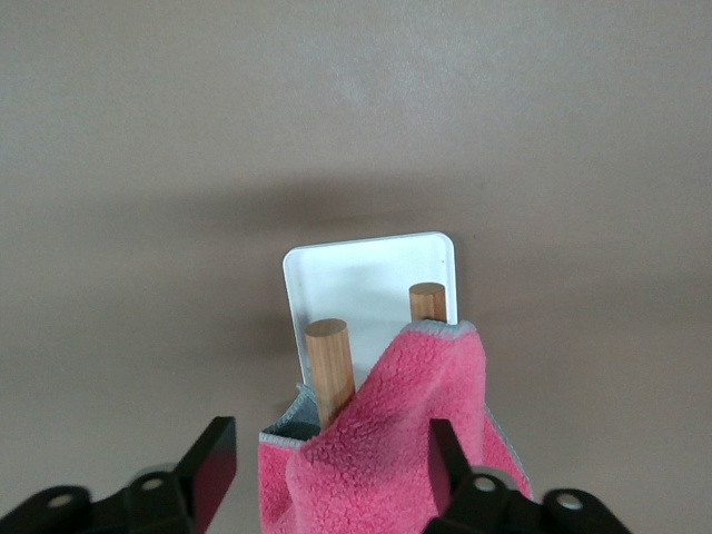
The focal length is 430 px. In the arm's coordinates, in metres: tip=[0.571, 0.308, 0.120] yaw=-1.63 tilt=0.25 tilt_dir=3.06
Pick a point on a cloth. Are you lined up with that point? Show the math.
Cloth: at (391, 461)
Going straight down, the gripper lands at: (332, 434)
Error right in the picture ~ 0.022 m
Error up in the picture ~ -0.003 m
Picture right, in the arm's axes = (cos(yaw), sin(yaw)) = (cos(-1.63), sin(-1.63)) = (-0.059, -0.998)
Picture up, in the arm's axes = (-sin(yaw), cos(yaw)) = (0.998, -0.059)
Move = error right * picture right + error up * picture up = 0.022 * (-0.059, -0.998) + (-0.003) * (0.998, -0.059) = (-0.004, -0.022) m
Target = tip + move = (0.571, 0.308) + (-0.004, -0.022) = (0.567, 0.286) m
Length of the move = sqrt((-0.004)**2 + (-0.022)**2) = 0.022 m
Lined up (within 0.02 m)? 0.022 >= 0.02, so no
